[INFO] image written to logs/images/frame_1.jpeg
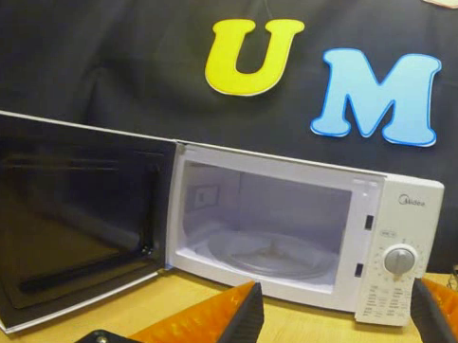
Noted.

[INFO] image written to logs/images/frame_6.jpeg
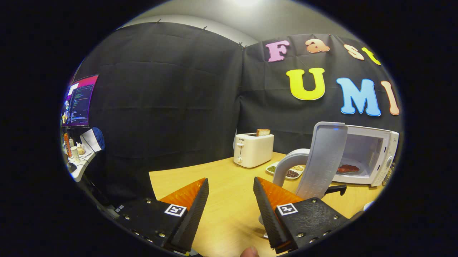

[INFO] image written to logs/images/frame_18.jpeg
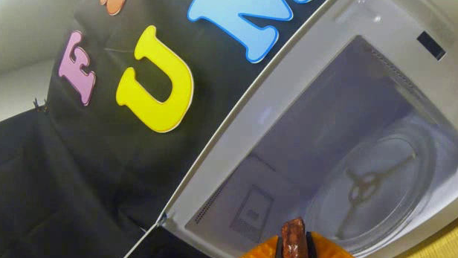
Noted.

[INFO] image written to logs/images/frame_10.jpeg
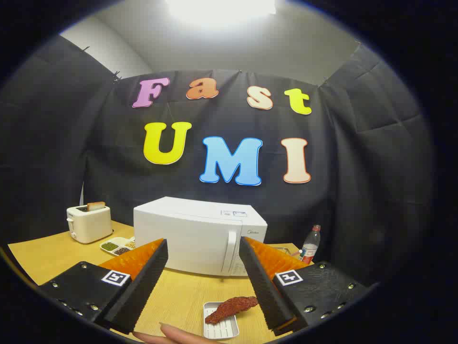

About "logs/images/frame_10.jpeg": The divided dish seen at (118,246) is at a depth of 17.5 inches.
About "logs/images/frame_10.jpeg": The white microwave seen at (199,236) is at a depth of 15.2 inches.
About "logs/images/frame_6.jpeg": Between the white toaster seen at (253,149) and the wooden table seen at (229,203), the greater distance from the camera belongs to the white toaster.
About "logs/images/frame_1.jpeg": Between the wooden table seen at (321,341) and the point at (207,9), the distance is 46.1 inches.
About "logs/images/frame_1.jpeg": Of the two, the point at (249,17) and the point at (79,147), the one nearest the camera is the point at (79,147).
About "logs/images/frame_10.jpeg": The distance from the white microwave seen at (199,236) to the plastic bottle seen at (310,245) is 15.0 inches.
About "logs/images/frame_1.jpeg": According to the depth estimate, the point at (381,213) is 12.6 inches from the camera.
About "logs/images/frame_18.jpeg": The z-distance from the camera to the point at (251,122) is 6.9 inches.
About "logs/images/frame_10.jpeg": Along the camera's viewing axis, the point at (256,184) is 33.2 inches out.
